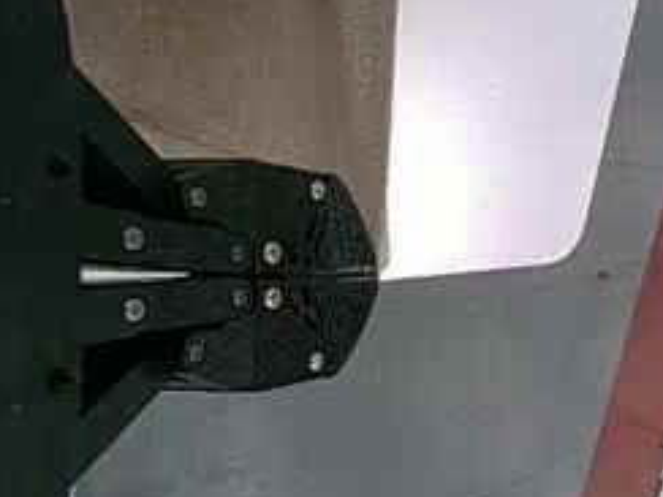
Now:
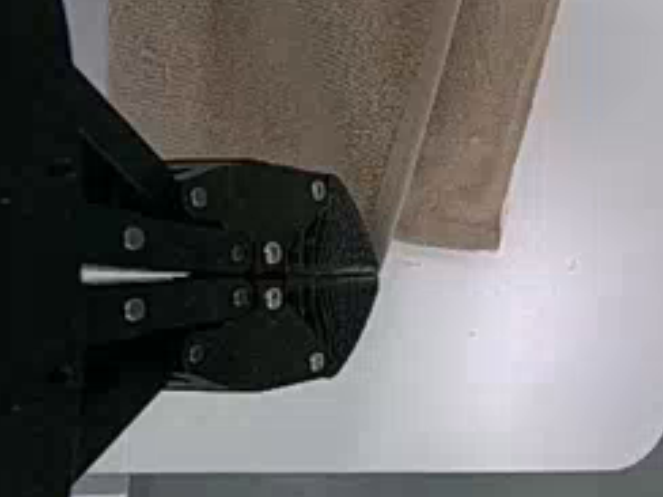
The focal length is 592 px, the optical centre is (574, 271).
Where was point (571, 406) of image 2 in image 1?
[508, 211]
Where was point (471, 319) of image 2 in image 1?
[415, 140]
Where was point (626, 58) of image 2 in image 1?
out of view
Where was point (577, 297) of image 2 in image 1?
[497, 113]
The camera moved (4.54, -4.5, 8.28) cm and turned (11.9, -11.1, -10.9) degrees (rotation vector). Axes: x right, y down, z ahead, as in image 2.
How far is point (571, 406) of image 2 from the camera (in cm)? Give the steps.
In image 1: (508, 211)
Lens distortion: small
Without the rotation = (508, 211) rotated by (-11.9, 11.1, 10.9) degrees = (624, 334)
Parallax in y = 334 - 406 = -72 px
Pixels from centre = 334 - 271 = 63 px
Depth = (focal length · move down - pixels from centre · move ahead) / parallax = (592 · (-4.5) - 63 · 8.28) / (-72) = (-2664 - 521.64) / (-72) = -3185.64 / (-72) = 44.2 cm
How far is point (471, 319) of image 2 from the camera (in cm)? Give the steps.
In image 1: (415, 140)
Lens distortion: small
Without the rotation = (415, 140) rotated by (-11.9, 11.1, 10.9) degrees = (550, 251)
Parallax in x = 550 - 471 = 79 px
Pixels from centre = 550 - 574 = -24 px
Depth = (focal length · move right - pixels from centre · move ahead) / parallax = (592 · 4.54 - (-24) · 8.28) / 79 = (2687.68 - (-198.72)) / 79 = 2886.4 / 79 = 36.5 cm
